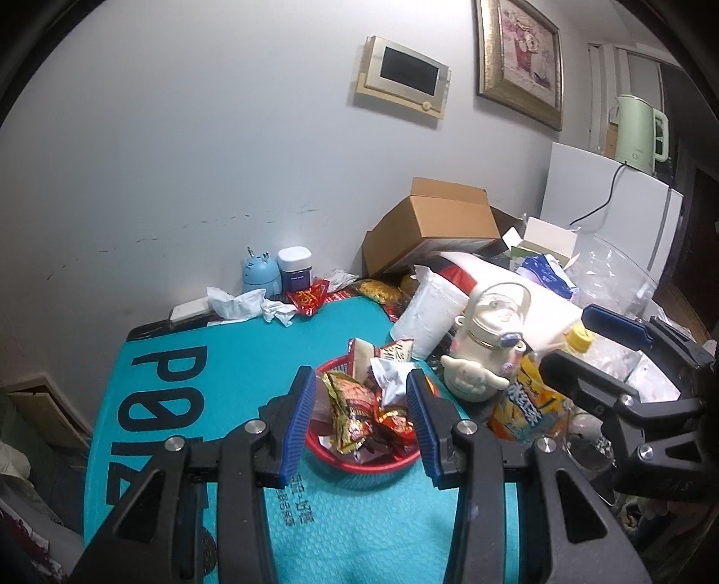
Question: camera to the spot at pixel (265, 74) distance pls
Measure in cm.
Answer: 37.6cm

Question: depth of the spot at pixel (213, 138)
Measure in cm.
Answer: 41.1cm

Question: Between the spot at pixel (536, 304) and the spot at pixel (577, 287), how much farther out is the latter (cm)?
Answer: 6.5cm

Question: If I drew a straight line from the spot at pixel (129, 375) to the spot at pixel (569, 289), how long would it be (cm)?
Answer: 83.7cm

Question: I need to know if the spot at pixel (129, 375) is closer than 22cm to the camera.
Answer: no

